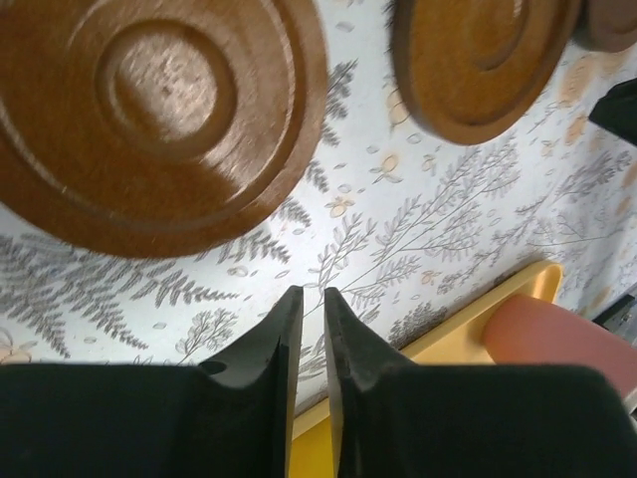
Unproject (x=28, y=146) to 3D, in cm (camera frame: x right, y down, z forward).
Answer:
(-7.8, -2.6, 10.2)

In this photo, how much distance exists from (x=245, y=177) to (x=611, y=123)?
194 millimetres

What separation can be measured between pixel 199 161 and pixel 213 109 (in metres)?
0.018

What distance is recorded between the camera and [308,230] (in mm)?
180

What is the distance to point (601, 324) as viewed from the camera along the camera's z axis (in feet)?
1.696

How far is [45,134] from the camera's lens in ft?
0.337

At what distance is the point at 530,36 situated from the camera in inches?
7.14

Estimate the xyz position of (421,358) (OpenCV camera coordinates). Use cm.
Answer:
(7.7, 8.8, 29.7)

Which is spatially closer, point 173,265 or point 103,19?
point 103,19

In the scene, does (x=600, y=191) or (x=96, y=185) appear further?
(x=600, y=191)

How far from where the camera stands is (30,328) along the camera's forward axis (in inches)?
5.28

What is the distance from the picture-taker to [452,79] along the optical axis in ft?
0.560

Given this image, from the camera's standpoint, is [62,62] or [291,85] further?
[291,85]

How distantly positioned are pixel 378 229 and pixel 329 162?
53 mm

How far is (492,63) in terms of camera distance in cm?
17.9

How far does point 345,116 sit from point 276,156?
0.129 feet

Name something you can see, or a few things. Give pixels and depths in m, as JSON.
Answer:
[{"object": "pink cup", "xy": [567, 340], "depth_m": 0.287}]

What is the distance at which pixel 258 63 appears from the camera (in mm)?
124
